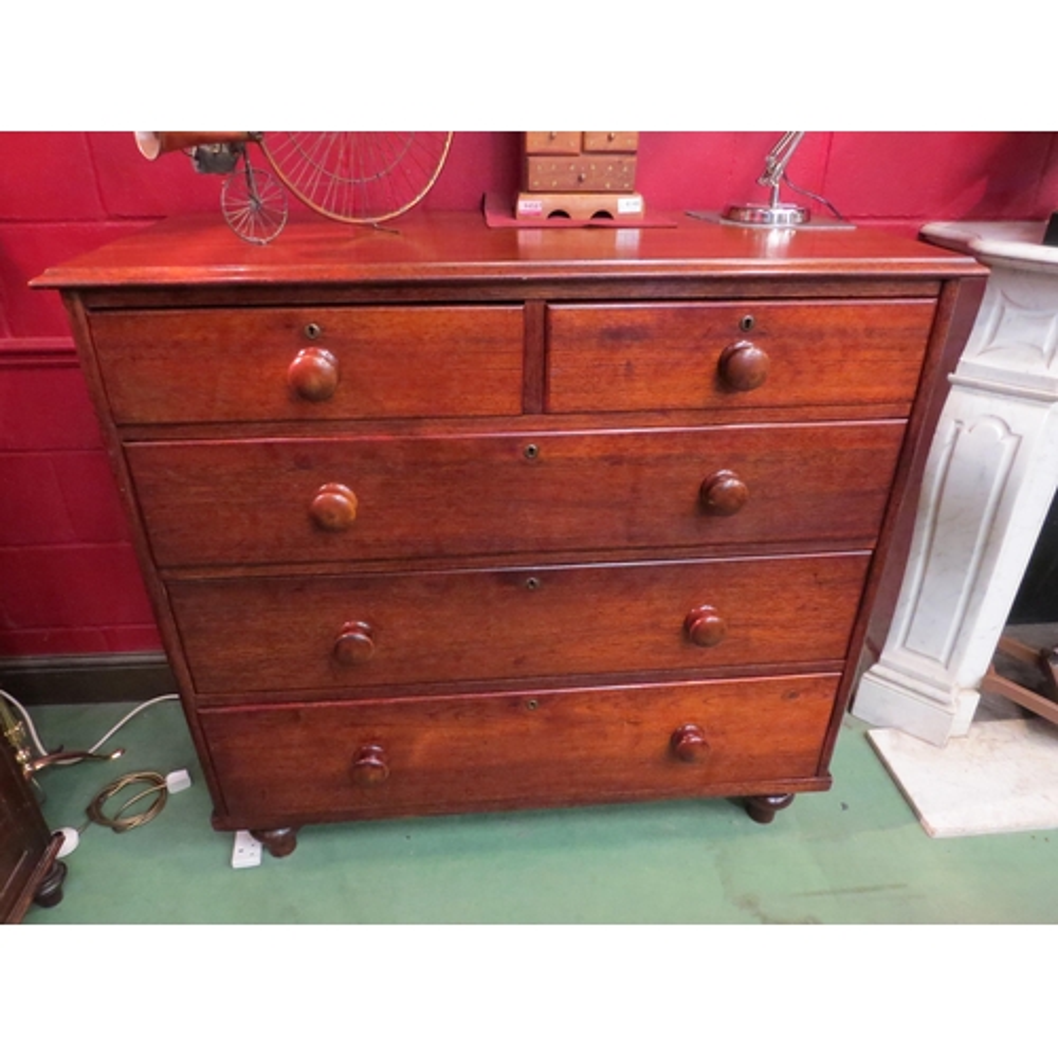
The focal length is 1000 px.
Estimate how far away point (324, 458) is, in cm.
135.7
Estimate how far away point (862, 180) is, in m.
1.76
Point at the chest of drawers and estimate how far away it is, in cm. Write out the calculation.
Pixel: (508, 500)
Edges: (134, 513), (902, 487)
Apparent size = sqrt((902 - 134)**2 + (513 - 487)**2) = 768 px
Actual size ~ 107.8 cm
Distance from the camera = focal length * actual size / apparent size = 1000 * 107.8 / 768 = 140.4 cm
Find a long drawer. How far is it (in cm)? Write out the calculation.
Pixel: (515, 491)
Edges: (140, 504), (889, 479)
Apparent size = sqrt((889 - 140)**2 + (504 - 479)**2) = 749 px
Actual size ~ 104.8 cm
Distance from the camera = focal length * actual size / apparent size = 1000 * 104.8 / 749 = 139.9 cm
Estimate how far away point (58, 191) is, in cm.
165.4
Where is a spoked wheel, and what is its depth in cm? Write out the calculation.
Pixel: (358, 170)
Edges: (274, 168), (439, 172)
Apparent size = sqrt((439 - 274)**2 + (172 - 168)**2) = 165 px
Actual size ~ 27.7 cm
Distance from the camera = focal length * actual size / apparent size = 1000 * 27.7 / 165 = 167.9 cm
